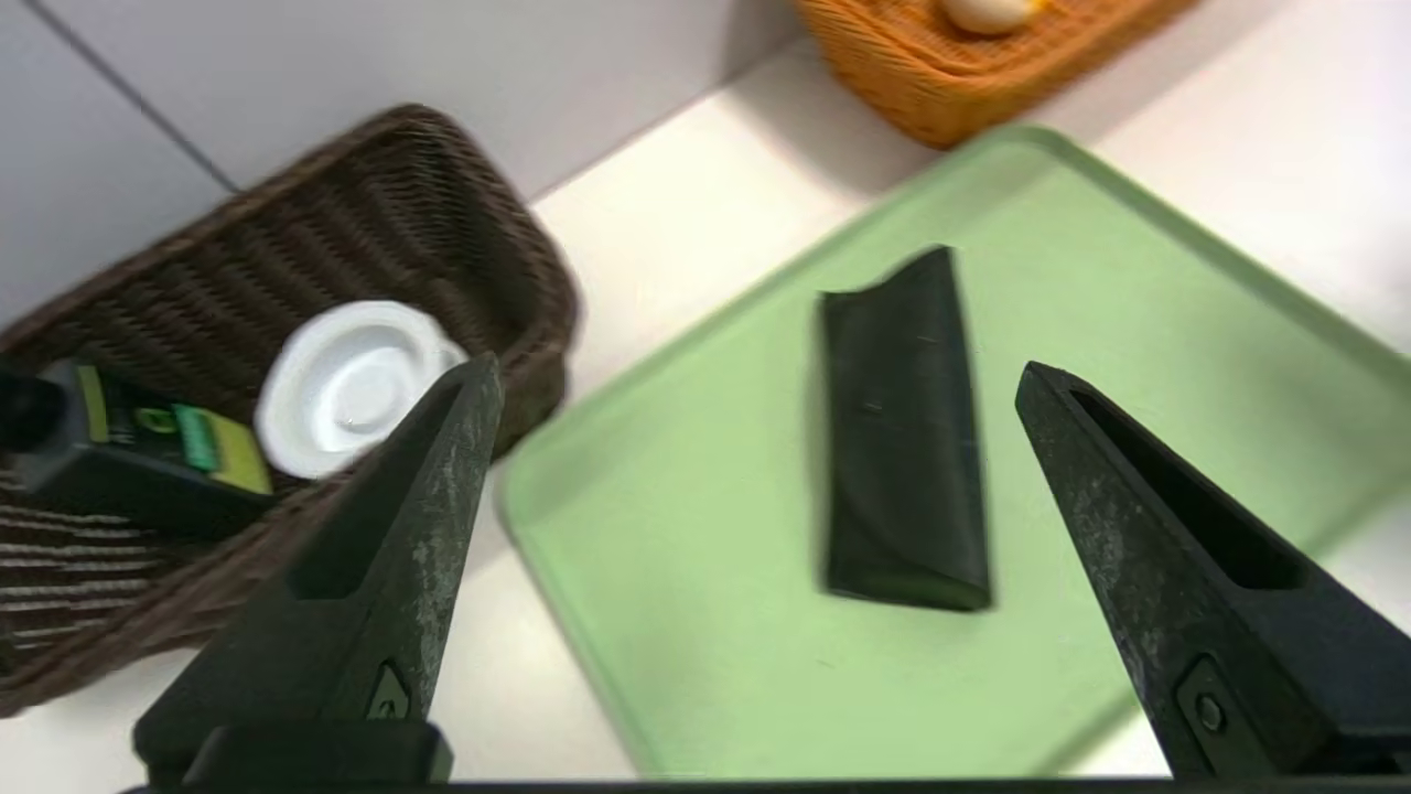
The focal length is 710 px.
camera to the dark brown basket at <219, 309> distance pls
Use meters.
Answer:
That's 0.389 m.
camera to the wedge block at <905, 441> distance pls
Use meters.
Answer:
That's 0.315 m.
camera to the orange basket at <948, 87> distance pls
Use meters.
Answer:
That's 0.352 m.
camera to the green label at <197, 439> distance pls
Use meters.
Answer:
That's 0.360 m.
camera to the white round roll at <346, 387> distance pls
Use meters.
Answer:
That's 0.384 m.
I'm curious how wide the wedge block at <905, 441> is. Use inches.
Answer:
roughly 2.7 in
